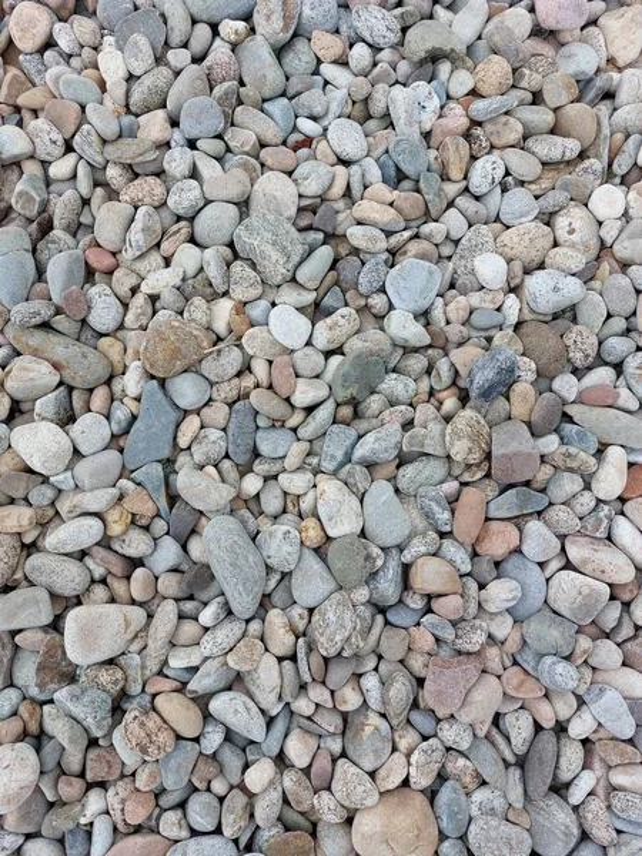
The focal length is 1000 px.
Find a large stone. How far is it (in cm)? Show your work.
Location: (236, 564)
Edges: (218, 517), (253, 615)
Apparent size = sqrt((253 - 218)^2 + (615 - 517)^2) = 104 px
True size: about 7.1 cm
Depth = focal length * true size / apparent size = 1000 * 7.1 / 104 = 68.3 cm
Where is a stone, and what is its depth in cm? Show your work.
Location: (62, 355)
Edges: (6, 327), (107, 377)
Apparent size = sqrt((107 - 6)^2 + (377 - 327)^2) = 113 px
True size: about 8.0 cm
Depth = focal length * true size / apparent size = 1000 * 8.0 / 113 = 70.8 cm
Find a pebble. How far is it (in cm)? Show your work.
Location: (100, 632)
Edges: (64, 648), (144, 612)
Apparent size = sqrt((144 - 64)^2 + (648 - 612)^2) = 88 px
True size: about 5.9 cm
Depth = focal length * true size / apparent size = 1000 * 5.9 / 88 = 67.0 cm
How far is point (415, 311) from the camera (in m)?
0.736
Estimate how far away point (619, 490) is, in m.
0.710
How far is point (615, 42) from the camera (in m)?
0.804
